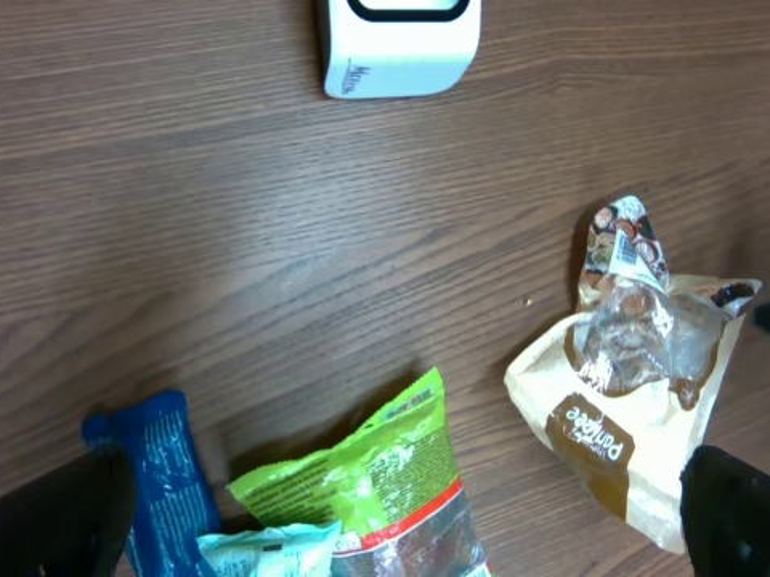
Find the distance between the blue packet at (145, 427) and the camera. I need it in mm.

~290 millimetres

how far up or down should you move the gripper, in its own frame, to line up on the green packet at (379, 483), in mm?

175 millimetres down

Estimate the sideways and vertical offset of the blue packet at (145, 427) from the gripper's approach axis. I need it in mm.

145 millimetres left, then 125 millimetres down

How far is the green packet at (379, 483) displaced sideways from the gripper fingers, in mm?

15 millimetres left

